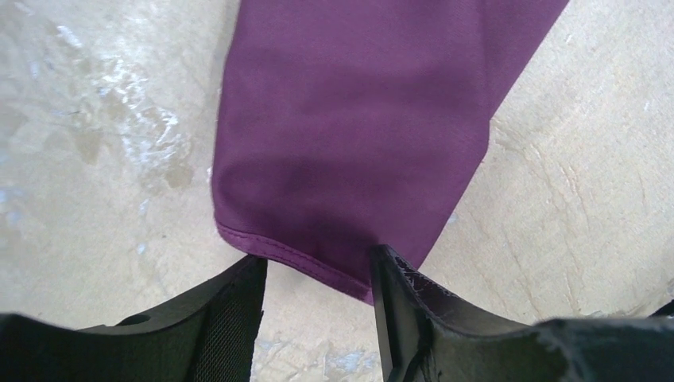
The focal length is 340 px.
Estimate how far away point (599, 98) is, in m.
0.160
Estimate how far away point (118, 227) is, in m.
0.158
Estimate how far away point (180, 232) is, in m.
0.163
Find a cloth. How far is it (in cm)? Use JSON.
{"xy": [368, 83], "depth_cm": 13.5}
